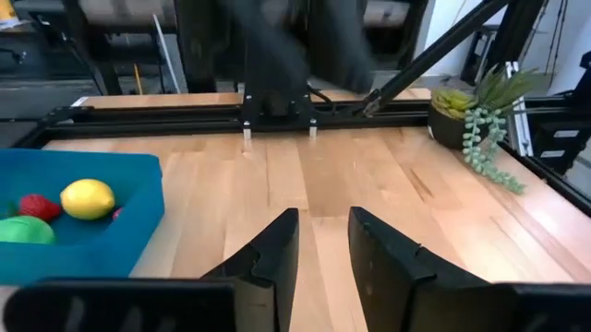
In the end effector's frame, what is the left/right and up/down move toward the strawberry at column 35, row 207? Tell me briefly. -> You'd move 279 millimetres to the left and 84 millimetres down.
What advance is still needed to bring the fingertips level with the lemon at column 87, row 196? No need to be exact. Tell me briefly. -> 173 millimetres.
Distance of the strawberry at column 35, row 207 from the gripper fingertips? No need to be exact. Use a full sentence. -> The fingertips are 338 millimetres from the strawberry at column 35, row 207.
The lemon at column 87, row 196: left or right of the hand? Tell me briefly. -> Left!
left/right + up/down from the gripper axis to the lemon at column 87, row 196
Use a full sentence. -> The gripper should go 223 millimetres to the left and 73 millimetres down.
